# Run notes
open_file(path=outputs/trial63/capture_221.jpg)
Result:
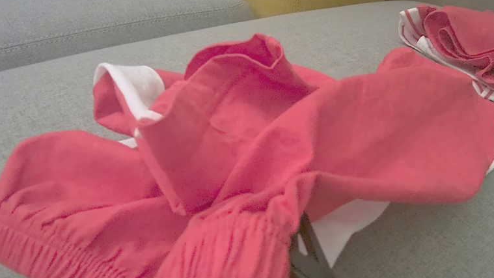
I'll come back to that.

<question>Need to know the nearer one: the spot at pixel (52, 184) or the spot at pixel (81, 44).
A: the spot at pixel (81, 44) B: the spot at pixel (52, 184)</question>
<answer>B</answer>
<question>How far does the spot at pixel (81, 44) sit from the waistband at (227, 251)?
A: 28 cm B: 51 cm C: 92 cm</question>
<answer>B</answer>
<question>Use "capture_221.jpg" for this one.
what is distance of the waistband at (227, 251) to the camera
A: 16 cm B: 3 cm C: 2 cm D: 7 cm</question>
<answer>D</answer>
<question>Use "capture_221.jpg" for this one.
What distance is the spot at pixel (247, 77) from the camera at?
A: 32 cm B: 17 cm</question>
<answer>B</answer>
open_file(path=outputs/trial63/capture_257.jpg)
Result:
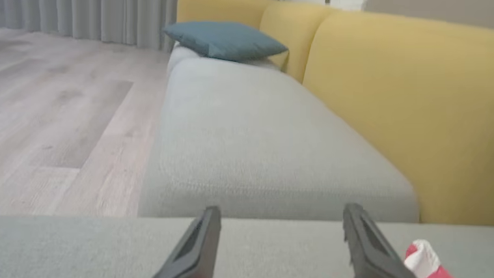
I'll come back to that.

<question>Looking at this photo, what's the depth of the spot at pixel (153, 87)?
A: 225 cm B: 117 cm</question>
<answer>A</answer>
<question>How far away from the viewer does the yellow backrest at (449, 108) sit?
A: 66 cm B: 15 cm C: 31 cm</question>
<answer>A</answer>
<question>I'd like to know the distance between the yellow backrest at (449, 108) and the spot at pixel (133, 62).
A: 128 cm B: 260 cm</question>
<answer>B</answer>
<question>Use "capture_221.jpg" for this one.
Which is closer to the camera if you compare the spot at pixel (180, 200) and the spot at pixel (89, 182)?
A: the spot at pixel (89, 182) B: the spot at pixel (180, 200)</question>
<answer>B</answer>
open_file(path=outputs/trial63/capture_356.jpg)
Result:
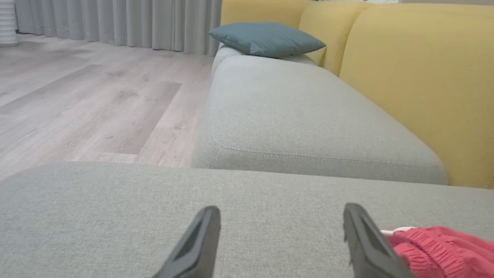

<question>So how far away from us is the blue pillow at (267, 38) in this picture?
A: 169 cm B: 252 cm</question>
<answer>A</answer>
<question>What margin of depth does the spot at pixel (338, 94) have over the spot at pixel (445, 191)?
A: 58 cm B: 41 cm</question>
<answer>A</answer>
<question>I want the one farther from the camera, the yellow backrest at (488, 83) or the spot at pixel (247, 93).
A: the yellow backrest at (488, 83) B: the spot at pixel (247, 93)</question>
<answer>B</answer>
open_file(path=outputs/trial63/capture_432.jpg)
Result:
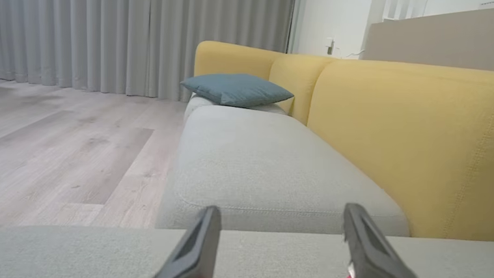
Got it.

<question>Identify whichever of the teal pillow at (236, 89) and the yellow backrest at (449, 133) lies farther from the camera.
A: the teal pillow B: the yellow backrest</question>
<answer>A</answer>
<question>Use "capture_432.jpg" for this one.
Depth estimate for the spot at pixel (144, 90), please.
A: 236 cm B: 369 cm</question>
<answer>B</answer>
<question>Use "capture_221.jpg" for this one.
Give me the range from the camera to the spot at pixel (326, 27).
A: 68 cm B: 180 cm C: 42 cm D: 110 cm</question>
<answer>C</answer>
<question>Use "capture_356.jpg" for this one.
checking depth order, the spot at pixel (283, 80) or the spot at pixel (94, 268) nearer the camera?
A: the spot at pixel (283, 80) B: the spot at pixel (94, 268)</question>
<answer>B</answer>
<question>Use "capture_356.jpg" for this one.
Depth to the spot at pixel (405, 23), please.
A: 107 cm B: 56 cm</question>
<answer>A</answer>
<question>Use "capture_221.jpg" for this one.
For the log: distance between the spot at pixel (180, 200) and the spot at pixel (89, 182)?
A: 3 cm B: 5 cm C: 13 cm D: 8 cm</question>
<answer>B</answer>
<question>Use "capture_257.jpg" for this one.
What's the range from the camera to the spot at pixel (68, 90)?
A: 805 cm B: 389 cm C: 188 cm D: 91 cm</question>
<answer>C</answer>
